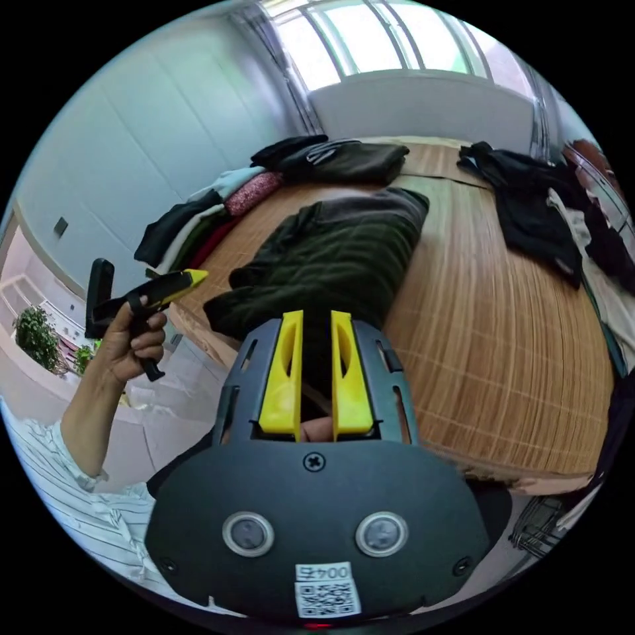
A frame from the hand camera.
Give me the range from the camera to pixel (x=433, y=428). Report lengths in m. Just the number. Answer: 0.217
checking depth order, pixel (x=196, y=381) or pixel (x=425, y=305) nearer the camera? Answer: pixel (x=425, y=305)
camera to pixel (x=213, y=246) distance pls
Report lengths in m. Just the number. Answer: 0.746
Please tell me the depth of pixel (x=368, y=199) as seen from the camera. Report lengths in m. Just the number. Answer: 0.343
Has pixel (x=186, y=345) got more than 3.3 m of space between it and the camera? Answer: no
